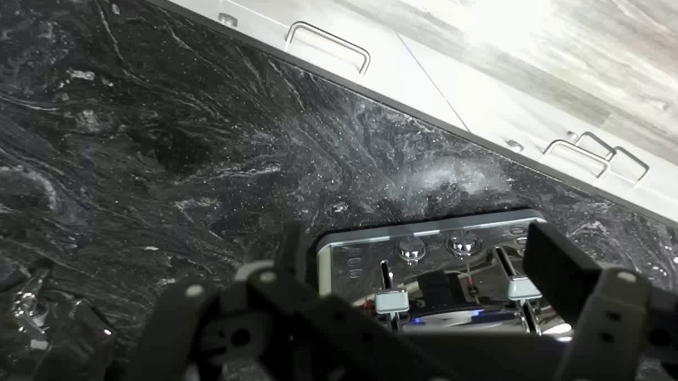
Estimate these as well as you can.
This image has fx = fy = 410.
Operator: How far into the scene is the toaster seen at x=366, y=263, counting from the camera?
a: 17.7 in
b: 9.2 in
Robot: a
Operator: Okay, how far behind point x=443, y=346 does point x=222, y=136 sit?
a: 20.1 in
b: 13.7 in
Robot: b
Operator: Less than 30 in between the lens and point x=232, y=43?
a: No
b: Yes
Robot: b
Operator: What is the depth value of point x=508, y=236?
a: 18.1 in
b: 68.2 in
c: 35.1 in
d: 9.3 in
Robot: a
